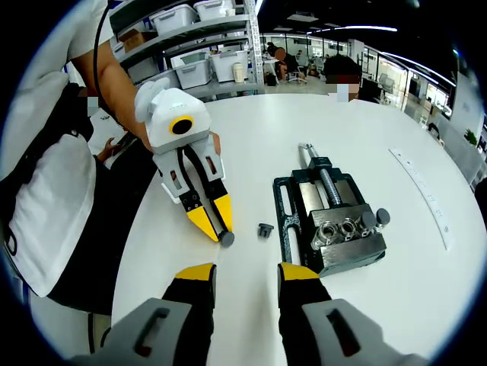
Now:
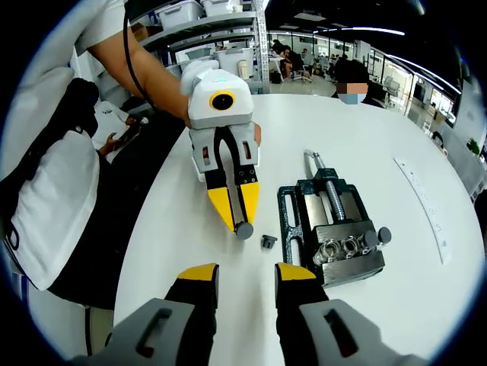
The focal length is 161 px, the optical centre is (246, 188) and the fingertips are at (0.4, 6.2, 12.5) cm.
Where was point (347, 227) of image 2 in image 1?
[343, 211]
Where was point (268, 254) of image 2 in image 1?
[266, 243]
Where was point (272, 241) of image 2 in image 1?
[268, 229]
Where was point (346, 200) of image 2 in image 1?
[342, 187]
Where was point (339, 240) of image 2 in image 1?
[337, 223]
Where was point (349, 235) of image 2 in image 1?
[346, 217]
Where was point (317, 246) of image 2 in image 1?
[314, 230]
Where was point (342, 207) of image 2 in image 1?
[338, 193]
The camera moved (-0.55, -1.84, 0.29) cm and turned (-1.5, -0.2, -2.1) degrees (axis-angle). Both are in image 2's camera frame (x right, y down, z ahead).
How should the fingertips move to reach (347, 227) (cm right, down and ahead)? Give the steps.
In image 1: (343, 211)
Lens distortion: too large to triangulate
Depth by eye ~ 14.8 cm
Right of the camera ~ 11.1 cm
Down from the camera ~ 4.3 cm
Offset = (right, down, depth) - fingertips = (11.1, 4.3, 14.8) - (0.4, 6.2, 12.5) = (10.7, -1.9, 2.3) cm
Is that point where the fingertips would close? no
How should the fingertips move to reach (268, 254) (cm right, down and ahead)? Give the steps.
In image 1: (266, 243)
Lens distortion: too large to triangulate
Depth by eye ~ 18.3 cm
Right of the camera ~ 2.8 cm
Down from the camera ~ 8.0 cm
Offset = (right, down, depth) - fingertips = (2.8, 8.0, 18.3) - (0.4, 6.2, 12.5) = (2.4, 1.8, 5.8) cm
Is that point where the fingertips would close? no
